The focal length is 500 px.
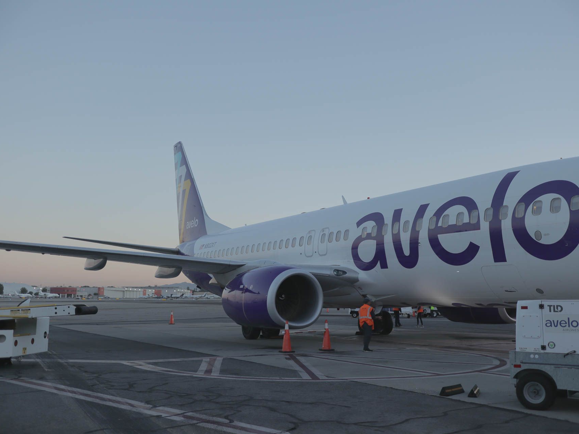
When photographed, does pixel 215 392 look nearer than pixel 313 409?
No

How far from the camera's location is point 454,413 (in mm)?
5218

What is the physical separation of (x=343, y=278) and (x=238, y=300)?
8.93 feet

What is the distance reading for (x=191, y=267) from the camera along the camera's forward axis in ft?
47.1

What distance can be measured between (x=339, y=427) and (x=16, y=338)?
6437mm

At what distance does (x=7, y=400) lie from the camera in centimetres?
592

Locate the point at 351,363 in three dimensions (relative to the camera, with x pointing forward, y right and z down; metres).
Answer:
(9.16, 1.14, 2.69)

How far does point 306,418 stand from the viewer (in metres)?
5.07

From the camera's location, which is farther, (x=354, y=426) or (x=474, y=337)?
(x=474, y=337)

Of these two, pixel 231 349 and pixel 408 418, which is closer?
pixel 408 418

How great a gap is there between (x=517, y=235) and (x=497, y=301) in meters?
1.73

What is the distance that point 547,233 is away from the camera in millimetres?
8765

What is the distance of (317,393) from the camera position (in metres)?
6.37

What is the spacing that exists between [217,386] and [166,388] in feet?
2.23

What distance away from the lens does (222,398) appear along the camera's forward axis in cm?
605

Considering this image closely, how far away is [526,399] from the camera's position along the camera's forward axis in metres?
5.50

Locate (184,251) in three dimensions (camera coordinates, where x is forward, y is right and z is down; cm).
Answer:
(2299, -482, 158)

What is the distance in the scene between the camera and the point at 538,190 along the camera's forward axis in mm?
9179

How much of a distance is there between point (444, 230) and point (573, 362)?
547cm

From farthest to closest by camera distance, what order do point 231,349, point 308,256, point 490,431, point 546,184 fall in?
point 308,256 > point 231,349 > point 546,184 > point 490,431

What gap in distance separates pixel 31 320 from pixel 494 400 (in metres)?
7.81

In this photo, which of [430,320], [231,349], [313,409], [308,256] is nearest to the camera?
[313,409]

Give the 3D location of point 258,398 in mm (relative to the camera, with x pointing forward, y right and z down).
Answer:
(6013, -370, 2189)
